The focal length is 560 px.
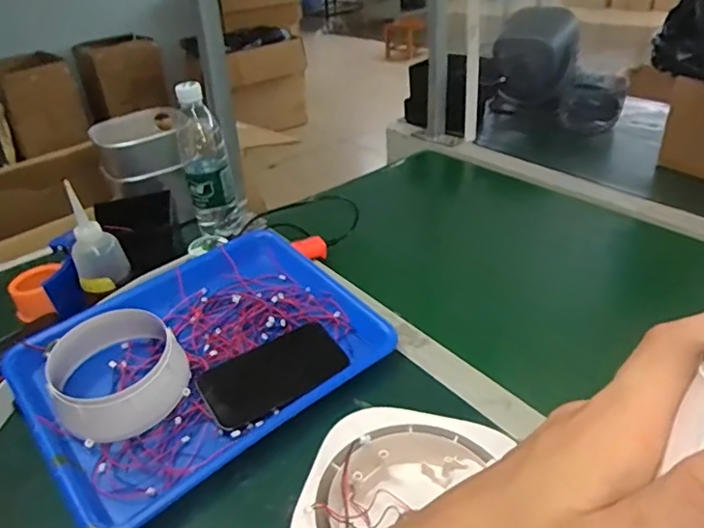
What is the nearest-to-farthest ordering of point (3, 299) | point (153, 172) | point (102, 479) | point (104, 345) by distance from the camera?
point (102, 479) < point (104, 345) < point (3, 299) < point (153, 172)

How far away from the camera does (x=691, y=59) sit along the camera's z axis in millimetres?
801

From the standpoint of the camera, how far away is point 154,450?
494 millimetres

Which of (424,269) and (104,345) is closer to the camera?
(104,345)

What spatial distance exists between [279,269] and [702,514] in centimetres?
57.6

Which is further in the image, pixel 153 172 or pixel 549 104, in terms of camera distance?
pixel 549 104

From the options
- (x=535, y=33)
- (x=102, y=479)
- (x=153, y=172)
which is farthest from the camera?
(x=535, y=33)

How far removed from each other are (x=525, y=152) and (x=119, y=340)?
35.73 inches

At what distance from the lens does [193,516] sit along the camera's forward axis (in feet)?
1.467

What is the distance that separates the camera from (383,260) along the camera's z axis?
3.565 ft

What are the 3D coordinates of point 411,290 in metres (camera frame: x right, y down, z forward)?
(0.116, 0.052, 1.117)

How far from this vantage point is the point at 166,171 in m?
0.796

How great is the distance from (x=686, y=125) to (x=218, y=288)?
0.704 meters

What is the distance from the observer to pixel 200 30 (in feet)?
2.333

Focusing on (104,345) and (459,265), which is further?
(459,265)

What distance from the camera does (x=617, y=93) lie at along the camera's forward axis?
1034 millimetres

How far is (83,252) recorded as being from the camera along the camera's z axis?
0.639m

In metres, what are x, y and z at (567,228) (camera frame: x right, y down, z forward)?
(0.410, -0.068, 1.100)

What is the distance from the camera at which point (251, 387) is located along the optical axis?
21.23 inches

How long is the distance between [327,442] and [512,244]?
82.4cm

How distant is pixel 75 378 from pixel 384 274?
648 mm

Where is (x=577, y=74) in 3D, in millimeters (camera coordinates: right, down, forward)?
(432, -364, 1105)

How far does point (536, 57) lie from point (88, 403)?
99.6 cm
